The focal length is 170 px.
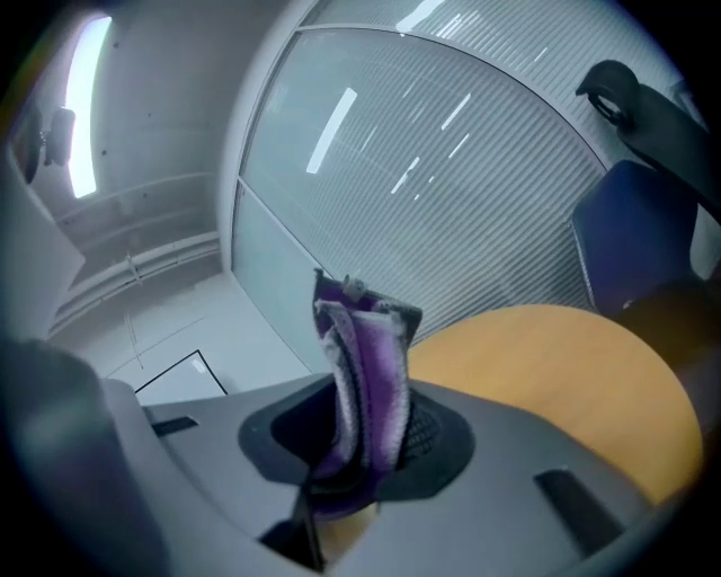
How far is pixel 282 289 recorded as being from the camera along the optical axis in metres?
1.18

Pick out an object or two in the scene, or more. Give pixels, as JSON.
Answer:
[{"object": "purple cloth", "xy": [364, 388]}]

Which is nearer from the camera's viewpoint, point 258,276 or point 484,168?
point 484,168

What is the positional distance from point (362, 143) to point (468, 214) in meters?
0.46

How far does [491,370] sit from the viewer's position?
27.5cm

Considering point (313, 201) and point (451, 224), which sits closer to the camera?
point (451, 224)

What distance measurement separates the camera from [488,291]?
507 millimetres

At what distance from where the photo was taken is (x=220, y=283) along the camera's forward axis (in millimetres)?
1657

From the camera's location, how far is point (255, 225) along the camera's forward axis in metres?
1.08

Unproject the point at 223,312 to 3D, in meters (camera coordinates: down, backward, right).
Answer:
(0.281, -1.524, -1.477)

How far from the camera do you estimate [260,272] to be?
126.7 centimetres

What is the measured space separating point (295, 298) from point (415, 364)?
2.857 feet

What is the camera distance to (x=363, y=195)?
0.61m

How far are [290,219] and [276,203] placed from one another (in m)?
0.15

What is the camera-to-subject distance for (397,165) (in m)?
0.51

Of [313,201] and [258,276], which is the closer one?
[313,201]

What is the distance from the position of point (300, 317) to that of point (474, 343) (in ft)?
3.58

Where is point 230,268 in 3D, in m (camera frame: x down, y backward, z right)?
(-0.196, -1.596, -1.438)
